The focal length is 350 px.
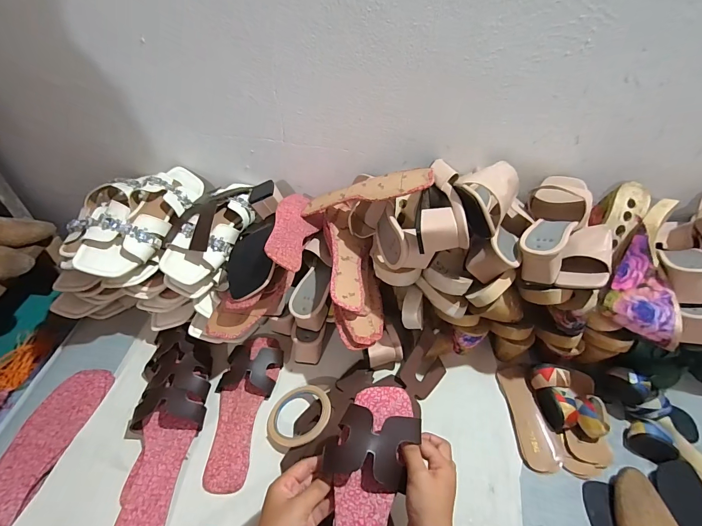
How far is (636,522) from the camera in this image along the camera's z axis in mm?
485

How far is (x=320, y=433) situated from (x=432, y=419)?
18.5 centimetres

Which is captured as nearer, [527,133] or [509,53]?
[509,53]

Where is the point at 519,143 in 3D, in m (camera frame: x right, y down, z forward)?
(0.292, -0.208, 0.616)

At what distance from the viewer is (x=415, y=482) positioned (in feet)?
1.183

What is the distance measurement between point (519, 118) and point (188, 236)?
56.8 centimetres

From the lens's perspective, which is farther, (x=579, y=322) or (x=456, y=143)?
(x=456, y=143)

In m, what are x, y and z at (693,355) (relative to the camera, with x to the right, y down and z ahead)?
(0.626, 0.169, 0.648)

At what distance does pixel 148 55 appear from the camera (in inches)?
22.00

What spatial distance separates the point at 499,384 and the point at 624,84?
1.691 ft

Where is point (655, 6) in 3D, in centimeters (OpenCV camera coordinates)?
(40.0, -33.6, 46.5)

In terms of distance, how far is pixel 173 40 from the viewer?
547 mm

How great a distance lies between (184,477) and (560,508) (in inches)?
21.20

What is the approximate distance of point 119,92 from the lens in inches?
23.94

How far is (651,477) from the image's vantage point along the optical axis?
548 mm

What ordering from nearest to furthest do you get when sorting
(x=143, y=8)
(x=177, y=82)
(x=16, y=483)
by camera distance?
(x=16, y=483)
(x=143, y=8)
(x=177, y=82)

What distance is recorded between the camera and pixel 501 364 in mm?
661

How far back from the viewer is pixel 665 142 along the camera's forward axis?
0.590m

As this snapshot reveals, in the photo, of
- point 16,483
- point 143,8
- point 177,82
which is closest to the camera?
point 16,483

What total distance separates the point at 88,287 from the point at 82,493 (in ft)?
0.992

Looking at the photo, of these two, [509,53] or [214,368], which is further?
[214,368]

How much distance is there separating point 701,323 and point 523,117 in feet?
1.305

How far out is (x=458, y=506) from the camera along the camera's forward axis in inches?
19.65
